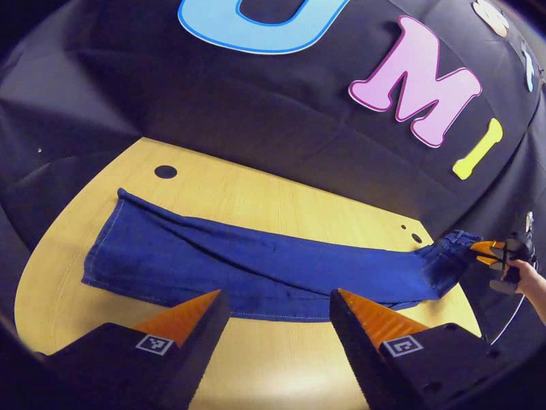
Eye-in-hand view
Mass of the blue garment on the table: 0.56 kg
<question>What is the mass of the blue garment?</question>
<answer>0.56 kg</answer>
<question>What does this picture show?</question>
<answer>A wide-angle view from a gripper shows a dark blue folded garment lying on a light wooden table, with another hand-held gripper at its right end and colourful letters on a dark backdrop behind.</answer>
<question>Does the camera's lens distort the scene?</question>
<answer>Yes, the wide-angle lens makes straight edges look curved.</answer>
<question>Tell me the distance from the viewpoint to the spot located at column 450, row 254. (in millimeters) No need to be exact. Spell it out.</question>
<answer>four hundred fifty-six millimetres</answer>
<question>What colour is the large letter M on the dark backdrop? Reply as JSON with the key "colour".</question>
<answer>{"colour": "pink"}</answer>
